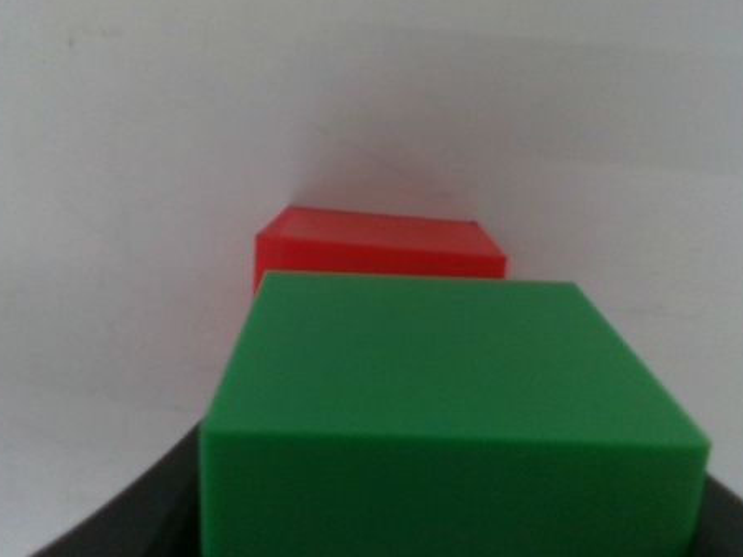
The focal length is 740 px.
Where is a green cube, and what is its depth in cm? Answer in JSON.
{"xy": [443, 419], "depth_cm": 8.5}
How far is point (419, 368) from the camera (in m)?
0.097
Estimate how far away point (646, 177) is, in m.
0.189
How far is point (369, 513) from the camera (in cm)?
8.2
